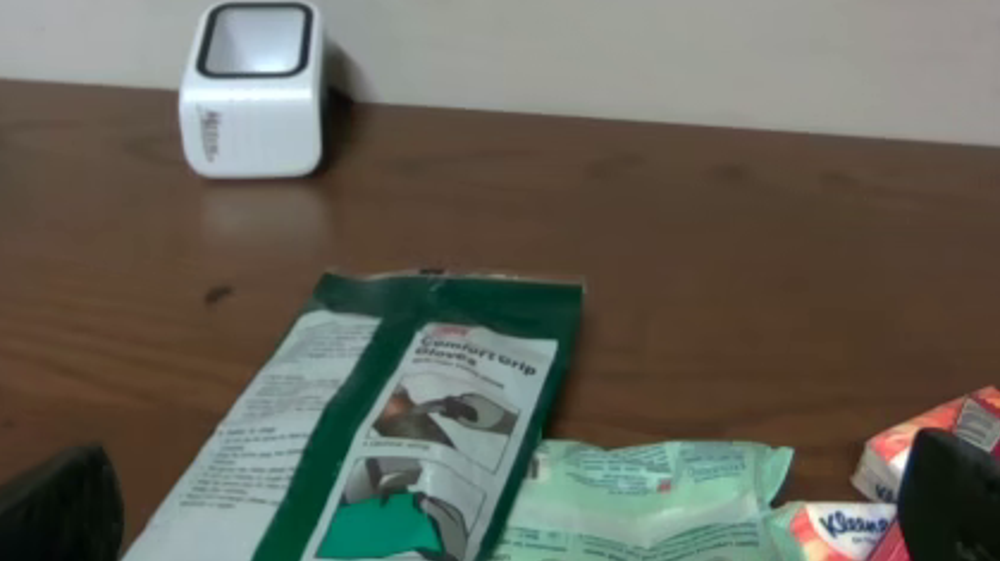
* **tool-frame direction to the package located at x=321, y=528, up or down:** down
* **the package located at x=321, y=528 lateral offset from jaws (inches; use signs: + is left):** +2
